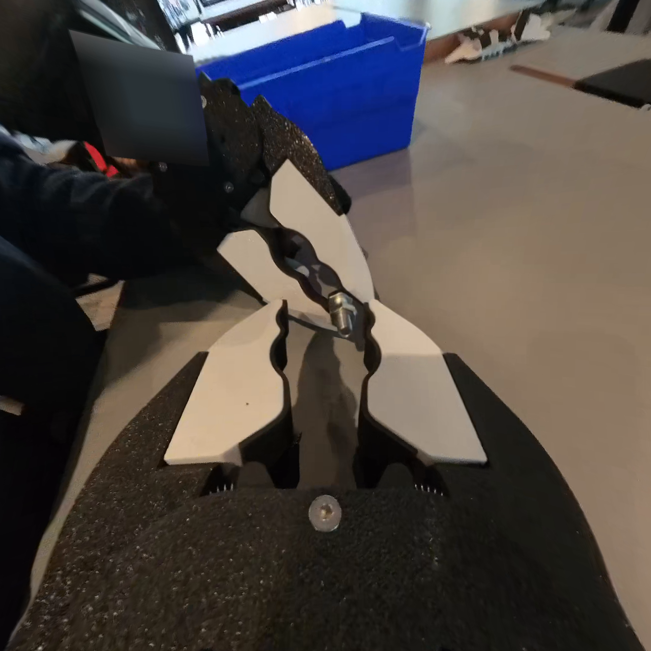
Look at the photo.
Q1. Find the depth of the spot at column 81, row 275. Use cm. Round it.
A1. Approx. 28cm.

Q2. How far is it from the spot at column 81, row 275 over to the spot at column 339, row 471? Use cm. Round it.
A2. Approx. 31cm.

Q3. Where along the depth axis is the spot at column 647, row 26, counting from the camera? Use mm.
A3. Approx. 1530mm.

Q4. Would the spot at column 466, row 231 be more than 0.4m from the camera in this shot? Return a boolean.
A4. False

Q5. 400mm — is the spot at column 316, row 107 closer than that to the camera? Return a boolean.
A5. True

